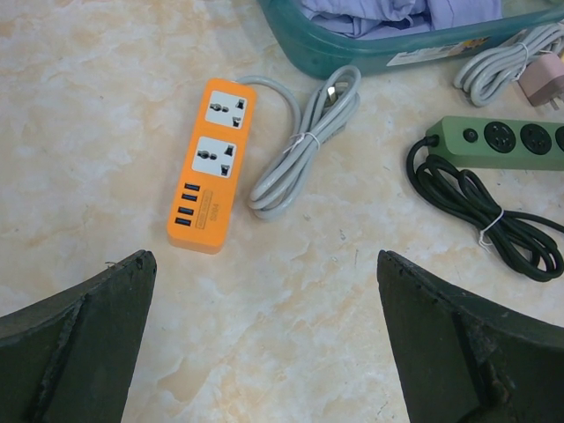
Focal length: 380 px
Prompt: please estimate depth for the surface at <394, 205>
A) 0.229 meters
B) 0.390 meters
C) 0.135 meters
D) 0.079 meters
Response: B

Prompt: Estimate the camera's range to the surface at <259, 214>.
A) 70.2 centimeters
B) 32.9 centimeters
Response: B

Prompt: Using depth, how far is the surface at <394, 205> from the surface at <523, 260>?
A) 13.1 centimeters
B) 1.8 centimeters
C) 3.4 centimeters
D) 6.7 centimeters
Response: A

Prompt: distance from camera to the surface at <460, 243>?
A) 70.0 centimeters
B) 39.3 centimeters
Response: B

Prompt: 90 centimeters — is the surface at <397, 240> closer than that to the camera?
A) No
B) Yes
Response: B

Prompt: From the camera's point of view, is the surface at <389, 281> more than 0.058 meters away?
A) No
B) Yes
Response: B

